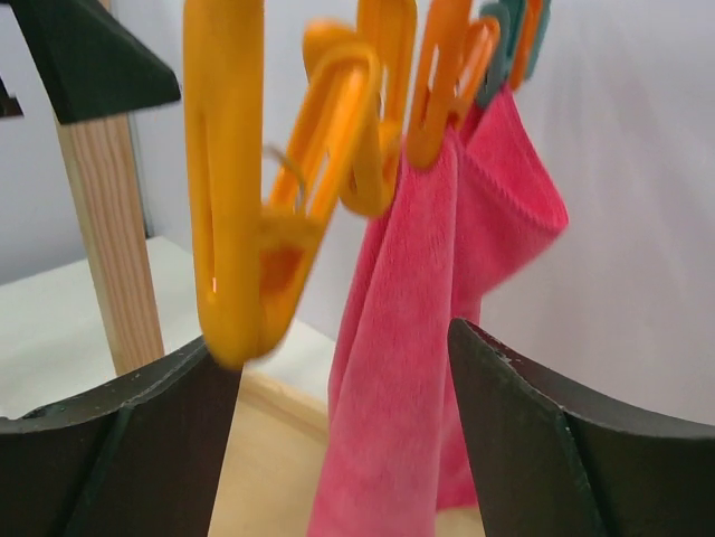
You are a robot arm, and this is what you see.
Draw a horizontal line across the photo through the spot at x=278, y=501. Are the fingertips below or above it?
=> The fingertips appear above the spot at x=278, y=501 in the photo.
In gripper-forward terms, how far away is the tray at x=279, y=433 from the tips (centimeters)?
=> 10.8 centimeters forward.
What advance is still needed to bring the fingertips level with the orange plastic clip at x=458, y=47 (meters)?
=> I'd say 0.073 meters.
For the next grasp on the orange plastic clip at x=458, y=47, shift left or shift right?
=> Right, I think.
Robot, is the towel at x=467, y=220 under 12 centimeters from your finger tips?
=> yes
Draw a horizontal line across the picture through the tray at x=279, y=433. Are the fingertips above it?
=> Yes.
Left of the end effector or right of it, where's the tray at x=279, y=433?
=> Confirmed: left.
